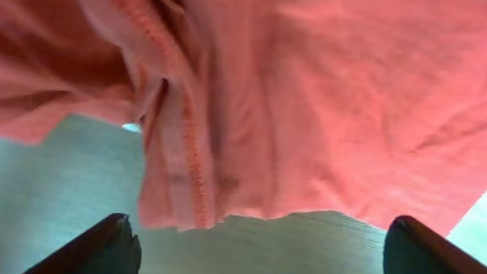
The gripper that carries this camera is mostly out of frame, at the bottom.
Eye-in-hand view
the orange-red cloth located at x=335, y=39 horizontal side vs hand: right
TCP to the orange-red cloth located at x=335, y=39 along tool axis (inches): 3
